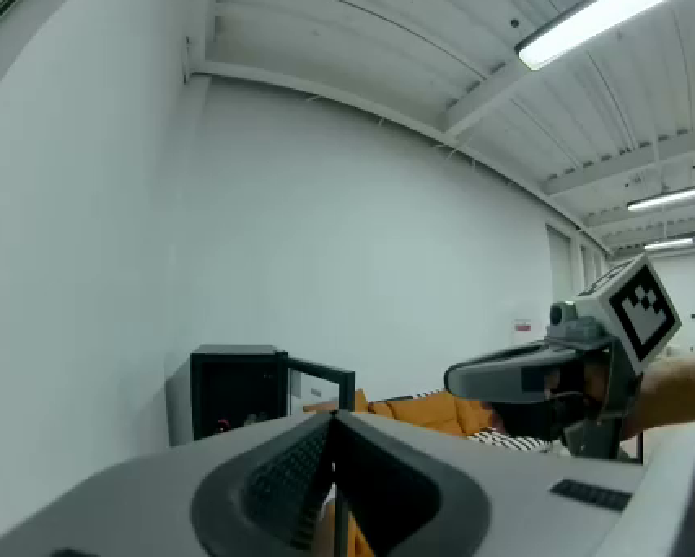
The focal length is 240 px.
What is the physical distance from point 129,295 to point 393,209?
1.699 meters

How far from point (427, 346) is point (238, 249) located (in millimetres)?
1431

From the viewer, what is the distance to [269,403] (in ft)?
3.434

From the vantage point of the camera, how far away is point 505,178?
2604 millimetres

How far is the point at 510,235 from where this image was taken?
245.0 centimetres

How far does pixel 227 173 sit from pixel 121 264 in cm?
78.9

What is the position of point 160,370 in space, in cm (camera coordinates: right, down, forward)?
(-90.6, 44.5, 95.8)

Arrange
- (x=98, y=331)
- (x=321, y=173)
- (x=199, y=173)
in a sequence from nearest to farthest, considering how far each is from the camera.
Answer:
(x=98, y=331)
(x=199, y=173)
(x=321, y=173)

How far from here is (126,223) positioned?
0.819 m

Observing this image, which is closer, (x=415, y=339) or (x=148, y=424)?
(x=148, y=424)

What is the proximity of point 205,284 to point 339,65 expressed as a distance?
1.685m

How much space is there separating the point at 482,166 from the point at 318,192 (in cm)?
197.6

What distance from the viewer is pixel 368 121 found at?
181.4cm

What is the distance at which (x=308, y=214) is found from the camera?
1.483 meters

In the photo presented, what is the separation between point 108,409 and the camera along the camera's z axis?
0.623 meters

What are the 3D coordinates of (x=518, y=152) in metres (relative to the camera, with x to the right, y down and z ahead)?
(1.846, -1.360, 2.253)

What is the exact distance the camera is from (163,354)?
0.981 m

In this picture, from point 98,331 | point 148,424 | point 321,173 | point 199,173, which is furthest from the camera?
point 321,173

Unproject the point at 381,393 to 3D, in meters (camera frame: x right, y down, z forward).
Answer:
(0.235, 0.756, 1.532)

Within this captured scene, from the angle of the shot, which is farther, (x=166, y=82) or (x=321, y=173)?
(x=321, y=173)

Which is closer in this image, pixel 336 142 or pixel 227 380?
pixel 227 380

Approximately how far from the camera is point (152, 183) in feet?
3.408

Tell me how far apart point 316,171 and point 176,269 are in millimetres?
1044
